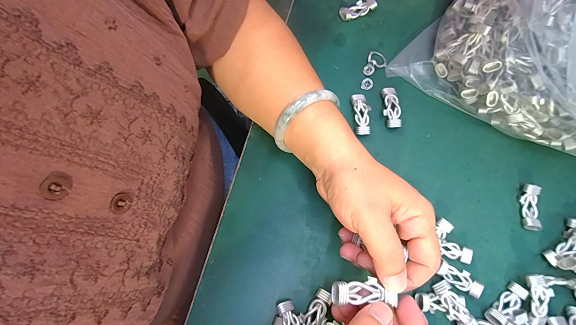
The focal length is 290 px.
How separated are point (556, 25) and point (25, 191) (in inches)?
15.74

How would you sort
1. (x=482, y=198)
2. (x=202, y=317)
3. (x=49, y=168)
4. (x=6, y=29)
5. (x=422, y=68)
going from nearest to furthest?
(x=6, y=29), (x=49, y=168), (x=202, y=317), (x=482, y=198), (x=422, y=68)

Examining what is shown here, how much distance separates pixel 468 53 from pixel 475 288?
0.228 metres

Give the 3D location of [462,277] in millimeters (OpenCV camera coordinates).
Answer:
(163, 107, 269)

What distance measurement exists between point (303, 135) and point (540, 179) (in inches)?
10.28

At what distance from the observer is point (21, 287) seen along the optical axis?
14.6cm

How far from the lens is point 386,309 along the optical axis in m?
0.190

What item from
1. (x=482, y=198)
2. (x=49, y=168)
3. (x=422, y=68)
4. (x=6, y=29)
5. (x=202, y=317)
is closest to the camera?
(x=6, y=29)

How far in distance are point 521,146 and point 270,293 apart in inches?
12.08

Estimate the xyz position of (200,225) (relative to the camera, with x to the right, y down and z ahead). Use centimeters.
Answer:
(-9.3, 6.7, 31.2)

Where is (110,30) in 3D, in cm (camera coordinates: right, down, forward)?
(-10.0, -7.4, 16.6)

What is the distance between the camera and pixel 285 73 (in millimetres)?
251

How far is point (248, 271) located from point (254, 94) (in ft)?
0.532

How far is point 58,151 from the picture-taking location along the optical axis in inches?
6.25

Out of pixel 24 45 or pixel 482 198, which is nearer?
pixel 24 45

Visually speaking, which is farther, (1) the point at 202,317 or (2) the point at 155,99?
(1) the point at 202,317

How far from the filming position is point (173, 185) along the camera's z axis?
0.714 feet

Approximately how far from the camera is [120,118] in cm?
17.5

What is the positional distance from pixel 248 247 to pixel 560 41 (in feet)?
1.093

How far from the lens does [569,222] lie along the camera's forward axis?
11.15 inches

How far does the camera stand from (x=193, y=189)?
0.980 feet

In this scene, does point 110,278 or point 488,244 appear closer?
point 110,278

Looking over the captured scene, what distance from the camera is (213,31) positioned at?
0.839 feet
